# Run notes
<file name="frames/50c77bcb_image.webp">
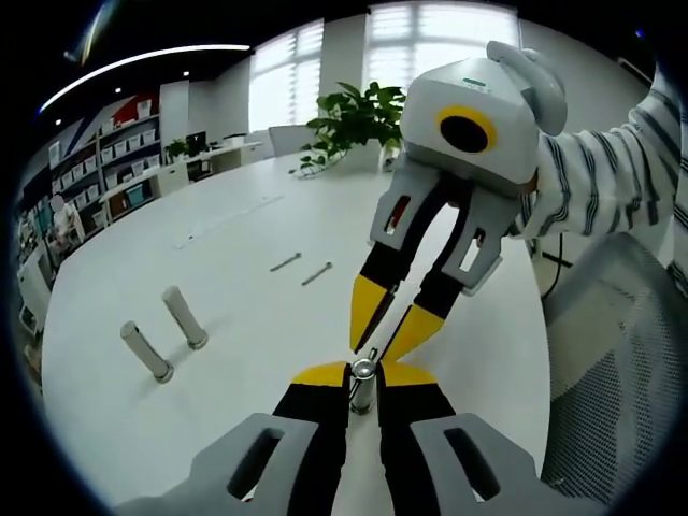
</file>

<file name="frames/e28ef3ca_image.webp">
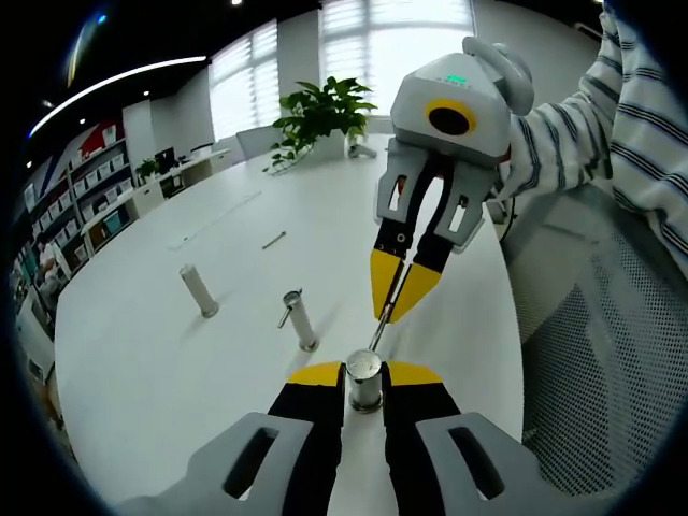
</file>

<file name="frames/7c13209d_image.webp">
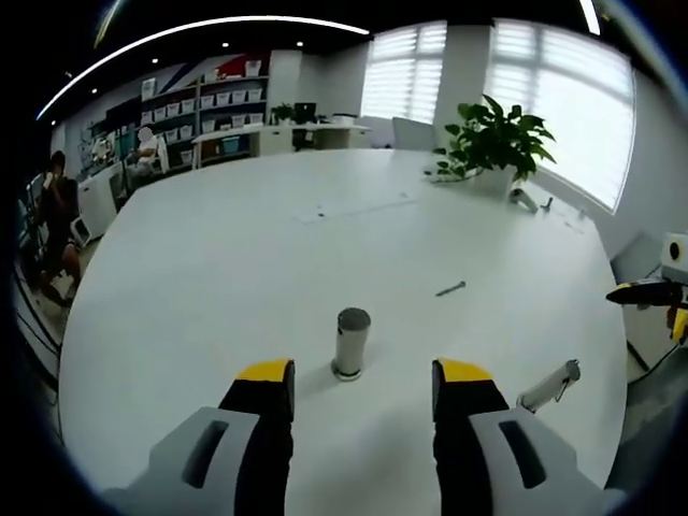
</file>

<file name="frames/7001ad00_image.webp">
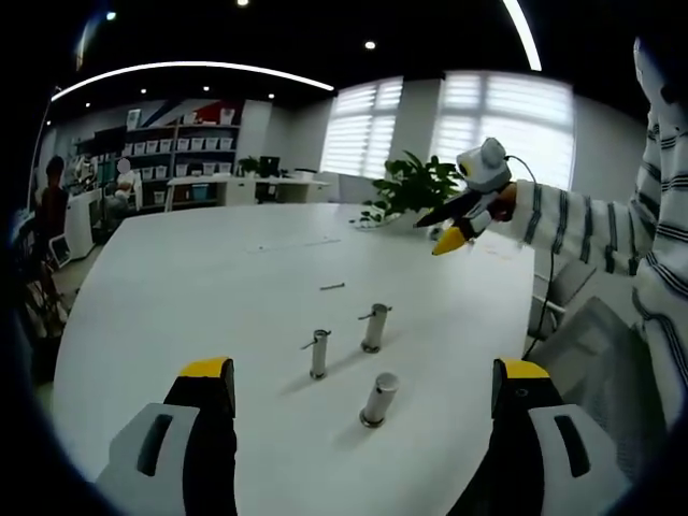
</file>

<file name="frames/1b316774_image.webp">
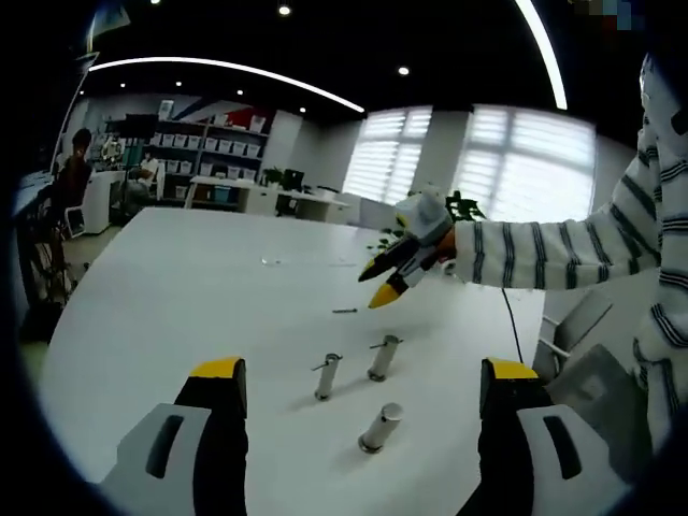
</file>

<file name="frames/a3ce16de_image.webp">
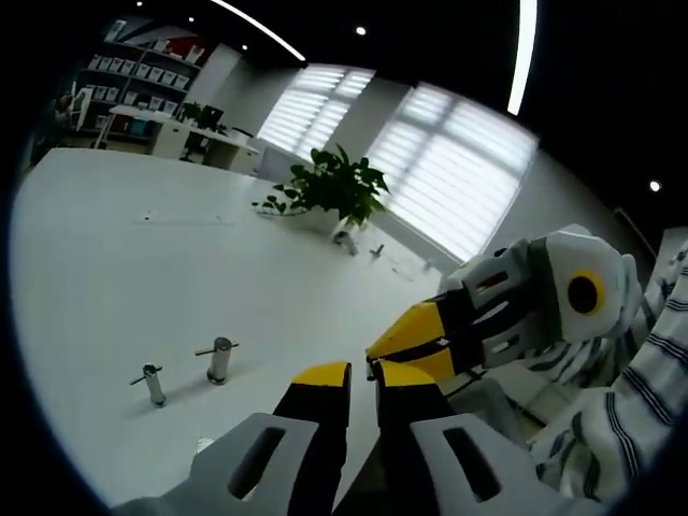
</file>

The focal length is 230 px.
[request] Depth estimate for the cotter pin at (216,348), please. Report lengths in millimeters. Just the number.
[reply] 178
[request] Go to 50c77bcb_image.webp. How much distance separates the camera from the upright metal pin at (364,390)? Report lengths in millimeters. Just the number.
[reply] 124
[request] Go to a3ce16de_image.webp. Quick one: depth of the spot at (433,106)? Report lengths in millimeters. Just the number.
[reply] 2270
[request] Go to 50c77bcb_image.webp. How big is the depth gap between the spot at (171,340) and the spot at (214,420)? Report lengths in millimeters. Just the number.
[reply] 52
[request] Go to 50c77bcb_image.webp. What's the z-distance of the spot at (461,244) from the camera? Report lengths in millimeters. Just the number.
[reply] 118
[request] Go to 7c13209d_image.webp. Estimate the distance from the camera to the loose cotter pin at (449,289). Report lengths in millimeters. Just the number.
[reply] 259
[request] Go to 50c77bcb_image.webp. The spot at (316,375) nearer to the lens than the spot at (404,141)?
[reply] yep
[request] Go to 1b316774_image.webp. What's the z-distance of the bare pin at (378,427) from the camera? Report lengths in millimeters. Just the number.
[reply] 154
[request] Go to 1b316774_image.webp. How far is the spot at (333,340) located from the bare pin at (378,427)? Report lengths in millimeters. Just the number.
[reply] 185
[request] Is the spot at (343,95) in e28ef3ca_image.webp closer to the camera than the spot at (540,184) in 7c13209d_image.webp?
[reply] yep
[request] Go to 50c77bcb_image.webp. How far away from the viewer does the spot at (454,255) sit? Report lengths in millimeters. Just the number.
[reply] 119
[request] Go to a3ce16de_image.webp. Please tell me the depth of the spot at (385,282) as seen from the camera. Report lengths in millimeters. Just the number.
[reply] 846
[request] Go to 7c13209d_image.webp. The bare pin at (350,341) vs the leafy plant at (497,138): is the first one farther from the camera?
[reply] nope
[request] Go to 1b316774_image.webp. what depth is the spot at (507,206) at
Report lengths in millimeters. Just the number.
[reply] 2114
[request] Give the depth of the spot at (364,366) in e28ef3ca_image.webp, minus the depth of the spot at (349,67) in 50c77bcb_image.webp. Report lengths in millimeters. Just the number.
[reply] -1857
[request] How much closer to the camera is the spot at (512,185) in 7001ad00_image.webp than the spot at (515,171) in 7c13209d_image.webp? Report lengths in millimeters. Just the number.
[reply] 297
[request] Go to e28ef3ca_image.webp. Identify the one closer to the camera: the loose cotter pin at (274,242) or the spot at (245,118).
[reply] loose cotter pin at (274,242)
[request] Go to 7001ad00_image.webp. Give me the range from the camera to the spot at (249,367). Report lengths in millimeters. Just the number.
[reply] 215
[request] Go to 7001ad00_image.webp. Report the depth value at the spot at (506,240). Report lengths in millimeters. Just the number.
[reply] 1543
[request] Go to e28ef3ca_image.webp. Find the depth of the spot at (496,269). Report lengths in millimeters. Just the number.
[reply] 273
